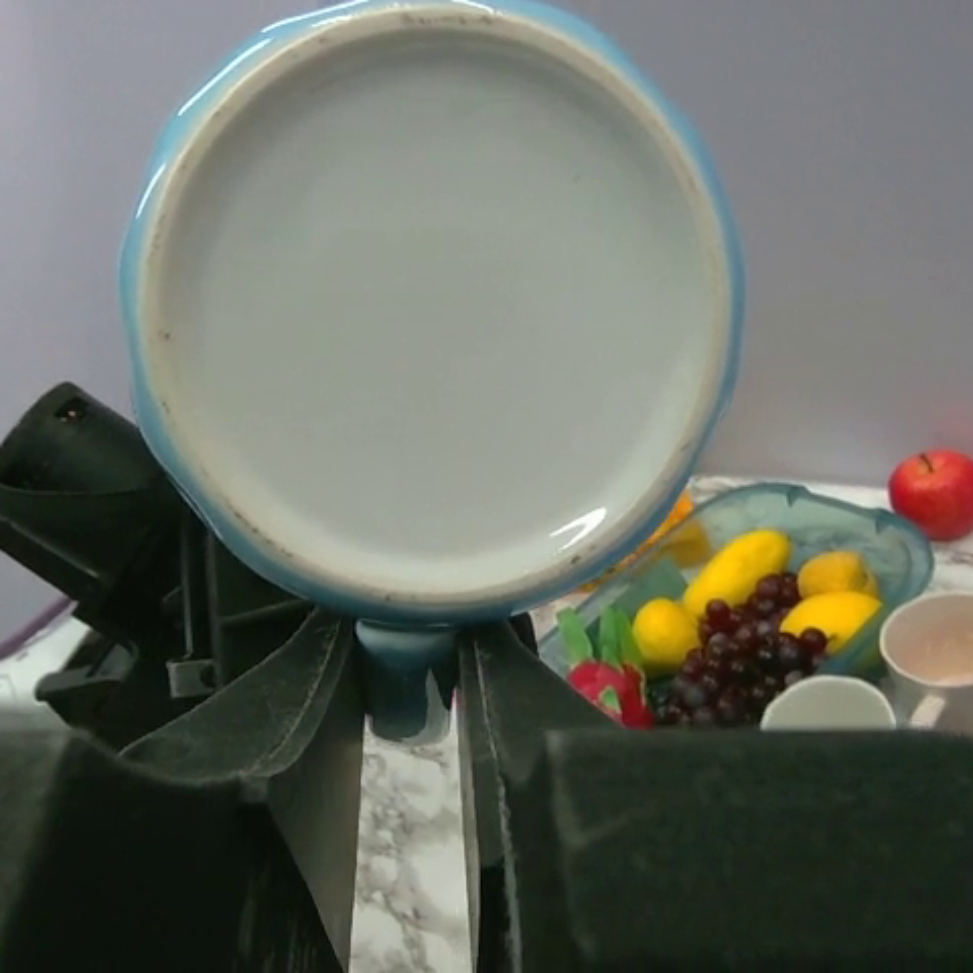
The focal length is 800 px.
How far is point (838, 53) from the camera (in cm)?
58.1
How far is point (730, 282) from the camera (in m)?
0.09
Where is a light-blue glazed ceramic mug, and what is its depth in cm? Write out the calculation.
Position in the image: (434, 278)
Endpoints: (208, 80), (640, 540)
Span in the image = √((640 - 208)² + (540 - 80)²) = 631 px
True span ≈ 7.2 cm
Depth = focal length × true span / span in the image = 800 × 7.2 / 631 = 9.1 cm
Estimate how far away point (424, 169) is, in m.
0.09
